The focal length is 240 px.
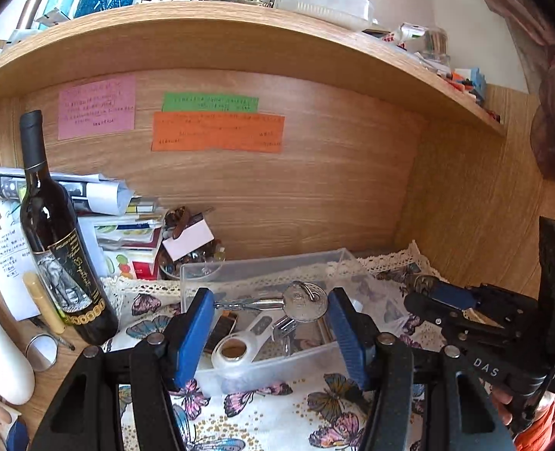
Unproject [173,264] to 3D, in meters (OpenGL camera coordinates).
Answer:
(-0.153, -0.056, -0.320)

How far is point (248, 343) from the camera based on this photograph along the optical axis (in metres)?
0.238

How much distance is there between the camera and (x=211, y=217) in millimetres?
396

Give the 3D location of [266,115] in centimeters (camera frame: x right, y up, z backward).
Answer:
(-1.7, 17.3, -34.0)

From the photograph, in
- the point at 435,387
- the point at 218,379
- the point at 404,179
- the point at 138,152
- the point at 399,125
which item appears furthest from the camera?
the point at 404,179

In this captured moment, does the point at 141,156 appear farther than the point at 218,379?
Yes

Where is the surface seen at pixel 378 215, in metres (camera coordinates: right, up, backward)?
(0.232, 0.023, -0.507)

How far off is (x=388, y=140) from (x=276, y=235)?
29.8 cm

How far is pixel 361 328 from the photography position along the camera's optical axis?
8.2 centimetres

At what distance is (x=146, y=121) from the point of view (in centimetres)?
28.7

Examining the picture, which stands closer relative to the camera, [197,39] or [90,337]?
[197,39]

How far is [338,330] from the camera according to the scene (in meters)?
0.096

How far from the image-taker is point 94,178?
0.639 ft

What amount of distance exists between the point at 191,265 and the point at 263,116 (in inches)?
9.63

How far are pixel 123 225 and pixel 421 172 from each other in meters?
0.555

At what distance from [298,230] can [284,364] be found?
0.293 m

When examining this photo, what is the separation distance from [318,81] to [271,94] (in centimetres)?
8.2

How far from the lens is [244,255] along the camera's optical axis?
1.473 ft

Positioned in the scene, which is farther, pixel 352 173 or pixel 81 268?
pixel 352 173

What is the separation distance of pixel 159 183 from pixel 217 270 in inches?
6.67

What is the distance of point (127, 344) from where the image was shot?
0.222 meters

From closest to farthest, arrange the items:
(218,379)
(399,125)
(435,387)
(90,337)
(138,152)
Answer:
(435,387), (218,379), (90,337), (138,152), (399,125)

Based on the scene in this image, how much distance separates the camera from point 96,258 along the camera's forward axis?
228 millimetres
